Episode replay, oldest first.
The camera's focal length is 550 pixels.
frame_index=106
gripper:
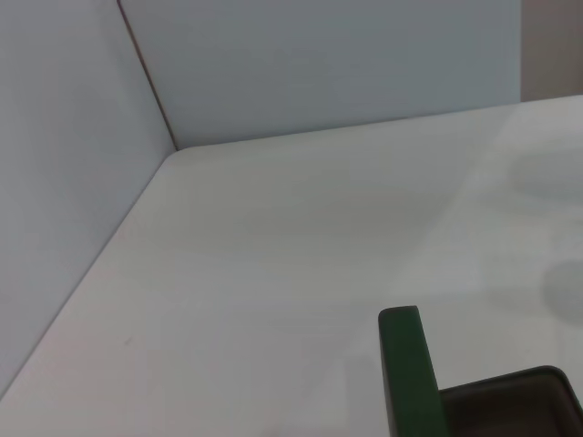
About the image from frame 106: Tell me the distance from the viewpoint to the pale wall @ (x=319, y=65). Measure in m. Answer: roughly 0.552m
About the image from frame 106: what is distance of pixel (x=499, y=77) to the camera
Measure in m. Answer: roughly 0.537m
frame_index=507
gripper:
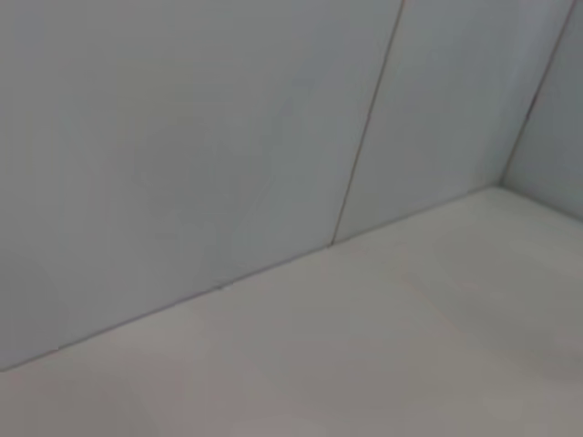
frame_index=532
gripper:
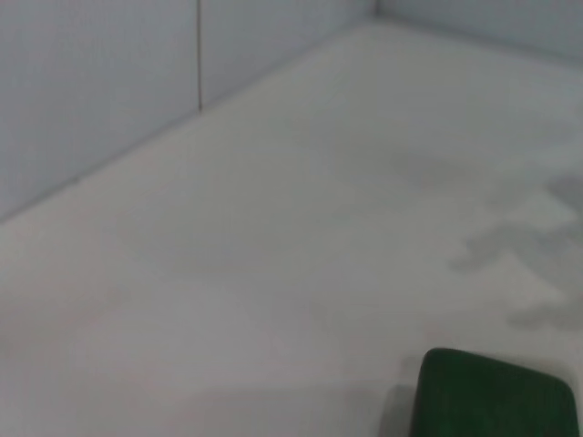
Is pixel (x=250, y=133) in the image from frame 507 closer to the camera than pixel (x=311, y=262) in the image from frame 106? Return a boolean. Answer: true
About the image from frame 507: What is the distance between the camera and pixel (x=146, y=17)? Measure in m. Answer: roughly 0.258m
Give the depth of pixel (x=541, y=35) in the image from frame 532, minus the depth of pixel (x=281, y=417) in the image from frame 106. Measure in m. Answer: 0.327m
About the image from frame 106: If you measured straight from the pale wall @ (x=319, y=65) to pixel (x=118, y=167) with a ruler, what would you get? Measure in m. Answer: roughly 0.220m
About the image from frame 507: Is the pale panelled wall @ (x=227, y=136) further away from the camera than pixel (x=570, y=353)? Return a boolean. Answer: false
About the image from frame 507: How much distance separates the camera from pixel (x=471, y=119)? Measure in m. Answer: roughly 0.600m
